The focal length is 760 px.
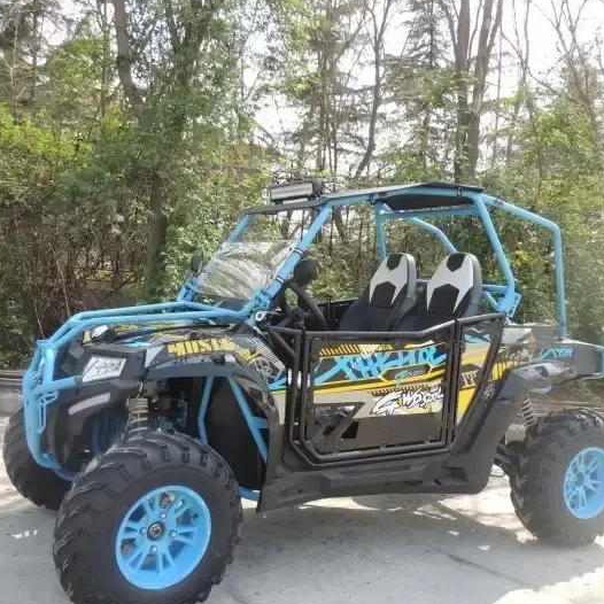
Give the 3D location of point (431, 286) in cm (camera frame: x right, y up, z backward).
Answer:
(80, 10, -468)

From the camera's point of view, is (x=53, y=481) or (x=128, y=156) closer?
(x=53, y=481)

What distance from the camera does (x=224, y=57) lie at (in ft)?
31.4

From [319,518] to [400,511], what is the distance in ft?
1.89

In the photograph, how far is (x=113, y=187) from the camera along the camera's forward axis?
32.7 feet

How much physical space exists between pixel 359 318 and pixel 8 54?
702 inches

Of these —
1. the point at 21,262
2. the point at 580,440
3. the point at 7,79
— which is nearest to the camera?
the point at 580,440

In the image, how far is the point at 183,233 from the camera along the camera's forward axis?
9.71m

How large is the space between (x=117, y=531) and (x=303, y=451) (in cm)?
100

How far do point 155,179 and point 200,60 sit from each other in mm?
1612

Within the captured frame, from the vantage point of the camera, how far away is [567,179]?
33.3 feet

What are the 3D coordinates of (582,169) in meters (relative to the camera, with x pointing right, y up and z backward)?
(3.81, 1.80, -10.24)

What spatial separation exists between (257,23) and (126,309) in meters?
6.74

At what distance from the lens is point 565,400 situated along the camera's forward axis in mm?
8400

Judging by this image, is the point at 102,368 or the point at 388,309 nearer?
the point at 102,368

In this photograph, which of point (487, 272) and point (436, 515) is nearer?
point (436, 515)

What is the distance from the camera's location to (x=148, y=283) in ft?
32.2

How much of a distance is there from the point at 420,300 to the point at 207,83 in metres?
5.85

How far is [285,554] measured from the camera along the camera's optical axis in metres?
4.11

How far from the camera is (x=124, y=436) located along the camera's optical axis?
3.46m

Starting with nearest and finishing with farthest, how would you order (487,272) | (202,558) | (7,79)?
(202,558), (487,272), (7,79)

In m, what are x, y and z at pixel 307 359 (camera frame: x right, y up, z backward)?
(0.03, -0.28, -3.66)

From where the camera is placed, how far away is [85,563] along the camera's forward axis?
2.99 m
